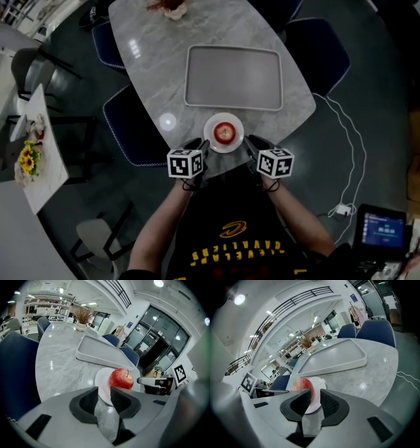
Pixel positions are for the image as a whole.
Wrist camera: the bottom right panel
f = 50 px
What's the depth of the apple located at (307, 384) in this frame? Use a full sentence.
From where the picture was taken, the apple located at (307, 384) is about 15.2 centimeters away.

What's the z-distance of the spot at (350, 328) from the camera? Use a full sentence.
Relative to the camera, the spot at (350, 328) sits at a depth of 50.2 centimeters.

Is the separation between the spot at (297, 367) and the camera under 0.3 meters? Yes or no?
no

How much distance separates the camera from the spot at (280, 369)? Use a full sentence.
The z-distance from the camera to the spot at (280, 369) is 175.7 centimeters.

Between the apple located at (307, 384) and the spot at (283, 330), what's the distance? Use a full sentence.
A straight line from the apple located at (307, 384) to the spot at (283, 330) would be 401.8 centimeters long.

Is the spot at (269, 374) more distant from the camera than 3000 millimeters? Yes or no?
yes

